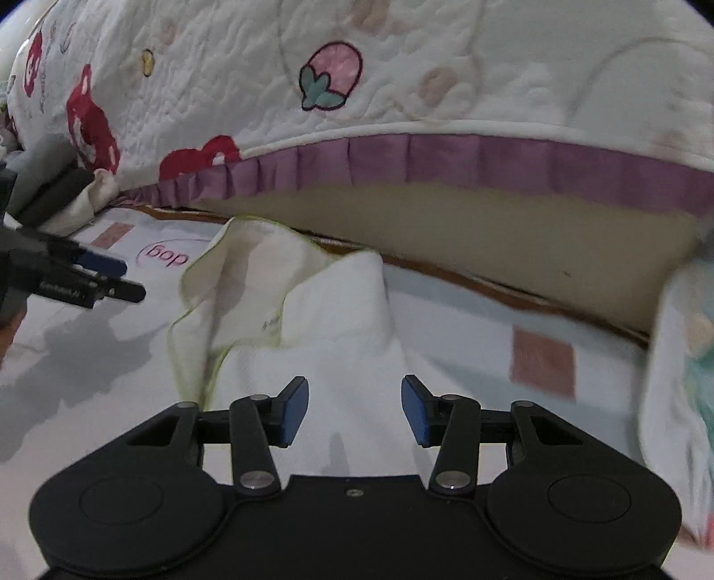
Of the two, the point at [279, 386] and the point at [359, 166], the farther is the point at [359, 166].
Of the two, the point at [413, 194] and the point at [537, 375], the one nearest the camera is the point at [537, 375].
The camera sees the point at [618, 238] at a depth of 22.0 centimeters.
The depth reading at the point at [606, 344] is 25.9 centimeters.
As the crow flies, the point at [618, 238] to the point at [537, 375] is 14.7 centimeters.
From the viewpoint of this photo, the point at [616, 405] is 21.1 centimeters away.
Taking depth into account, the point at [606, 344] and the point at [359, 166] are 30.6 centimeters apart.
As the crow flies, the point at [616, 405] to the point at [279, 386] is 29.1 centimeters.
